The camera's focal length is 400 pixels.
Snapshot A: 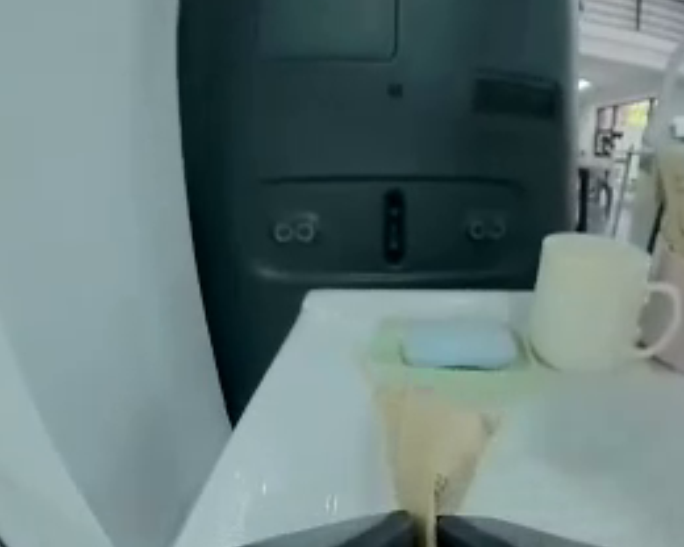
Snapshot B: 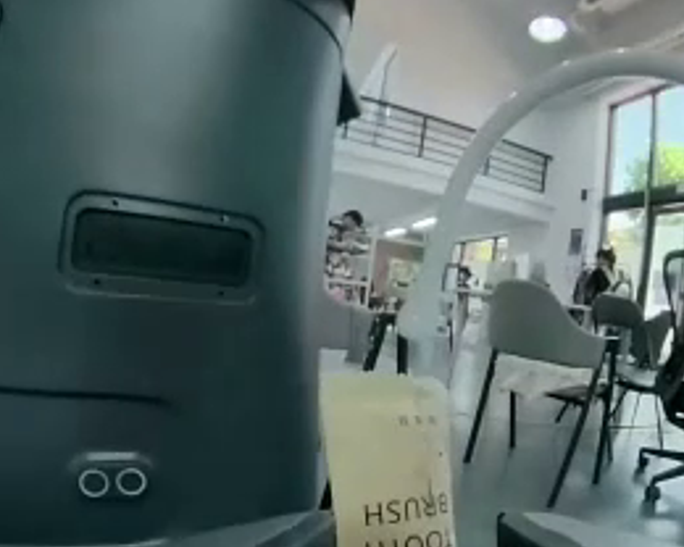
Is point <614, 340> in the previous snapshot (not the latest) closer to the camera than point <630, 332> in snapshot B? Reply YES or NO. YES
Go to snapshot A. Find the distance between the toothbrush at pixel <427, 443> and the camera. approximately 0.104 meters
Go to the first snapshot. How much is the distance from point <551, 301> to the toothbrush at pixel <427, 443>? approximately 0.202 meters
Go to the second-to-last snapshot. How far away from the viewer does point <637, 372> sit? approximately 0.249 meters
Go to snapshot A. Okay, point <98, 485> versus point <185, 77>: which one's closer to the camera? point <98, 485>
